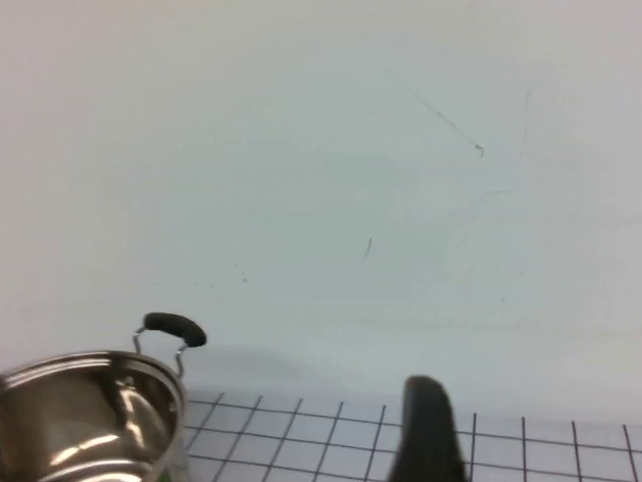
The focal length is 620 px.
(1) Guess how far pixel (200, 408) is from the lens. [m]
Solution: 0.714 meters.
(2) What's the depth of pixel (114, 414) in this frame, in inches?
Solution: Roughly 23.2 inches from the viewpoint.
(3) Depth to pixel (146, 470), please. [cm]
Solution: I'd estimate 58.6 centimeters.
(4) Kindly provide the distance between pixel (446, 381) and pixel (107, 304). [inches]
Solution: Around 16.2 inches.
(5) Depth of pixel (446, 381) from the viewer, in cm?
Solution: Pixel (446, 381) sits about 67.6 centimeters away.
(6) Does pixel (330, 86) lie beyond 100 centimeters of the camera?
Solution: Nope.
